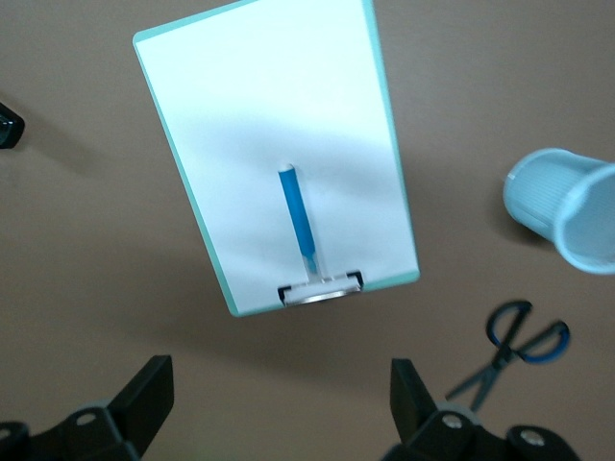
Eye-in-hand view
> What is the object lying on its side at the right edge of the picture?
A light-blue cup
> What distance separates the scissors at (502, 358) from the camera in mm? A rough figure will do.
437 mm.
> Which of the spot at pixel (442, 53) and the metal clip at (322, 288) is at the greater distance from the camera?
That would be the metal clip at (322, 288).
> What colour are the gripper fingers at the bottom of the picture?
Black
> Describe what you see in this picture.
A clipboard with white paper and a marker lies on a brown surface near a cup on its side and a pair of scissors, with two gripper fingers at the bottom edge.
